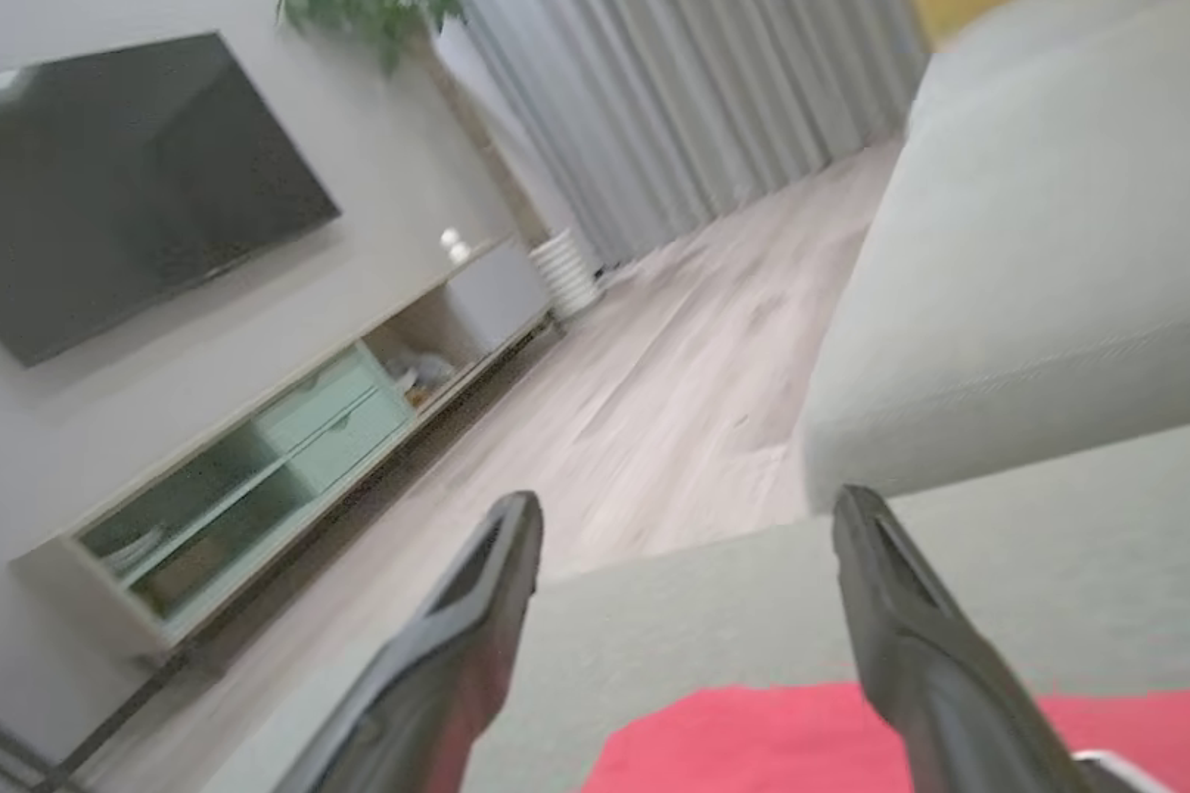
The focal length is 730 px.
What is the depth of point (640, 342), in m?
2.458
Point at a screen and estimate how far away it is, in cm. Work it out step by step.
Position in the image: (84, 182)
Edge pixels: (28, 64), (146, 310)
Span in pixels = √((146 - 28)² + (310 - 64)²) = 273 px
True span ≈ 76.2 cm
Distance from the camera = focal length · true span / span in pixels = 730 · 76.2 / 273 = 203.8 cm
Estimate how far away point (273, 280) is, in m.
2.516
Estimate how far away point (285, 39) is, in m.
2.761
